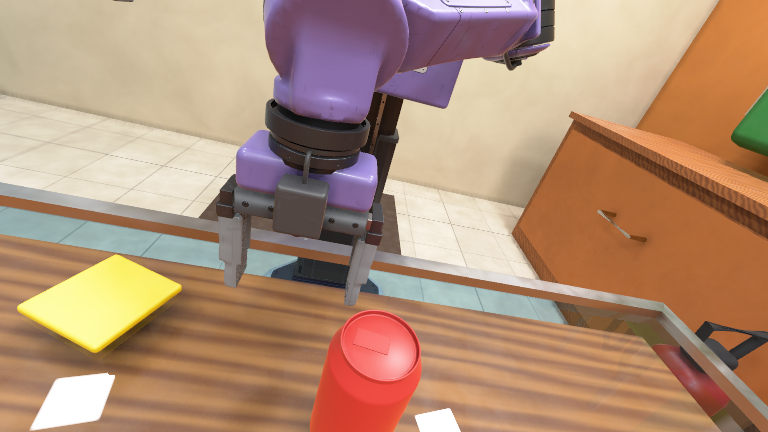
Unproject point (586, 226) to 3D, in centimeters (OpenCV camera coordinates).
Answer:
(105.7, 5.5, 170.7)

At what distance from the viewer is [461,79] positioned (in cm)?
234.1

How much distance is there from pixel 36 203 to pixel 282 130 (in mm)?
404

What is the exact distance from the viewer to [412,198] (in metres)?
2.53

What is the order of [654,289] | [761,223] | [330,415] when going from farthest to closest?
[654,289] > [761,223] > [330,415]

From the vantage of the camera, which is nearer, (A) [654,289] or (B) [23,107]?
(A) [654,289]

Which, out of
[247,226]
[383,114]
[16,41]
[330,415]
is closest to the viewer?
[330,415]

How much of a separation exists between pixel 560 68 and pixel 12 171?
330.9 cm

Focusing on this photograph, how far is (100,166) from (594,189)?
2.73 metres

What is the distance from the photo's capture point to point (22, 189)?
0.40 m

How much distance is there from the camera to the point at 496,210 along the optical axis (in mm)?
2738

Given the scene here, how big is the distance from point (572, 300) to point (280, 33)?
20.99 inches

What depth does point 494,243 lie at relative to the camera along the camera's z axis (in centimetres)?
226.2

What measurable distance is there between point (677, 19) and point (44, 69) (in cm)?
428.2

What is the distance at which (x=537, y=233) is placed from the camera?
2.10 m

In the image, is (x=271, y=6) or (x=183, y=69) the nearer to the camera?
(x=271, y=6)

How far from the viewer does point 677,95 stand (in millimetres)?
2286

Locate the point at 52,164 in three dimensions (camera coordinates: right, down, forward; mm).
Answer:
(-1808, -281, 1784)

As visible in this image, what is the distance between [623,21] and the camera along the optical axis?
2181 mm

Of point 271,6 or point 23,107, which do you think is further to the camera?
point 23,107

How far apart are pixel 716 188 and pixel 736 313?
42.8 centimetres

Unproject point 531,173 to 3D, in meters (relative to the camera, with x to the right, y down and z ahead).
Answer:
(1.240, -0.357, 2.749)

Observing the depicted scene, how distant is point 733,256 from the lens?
107.0cm
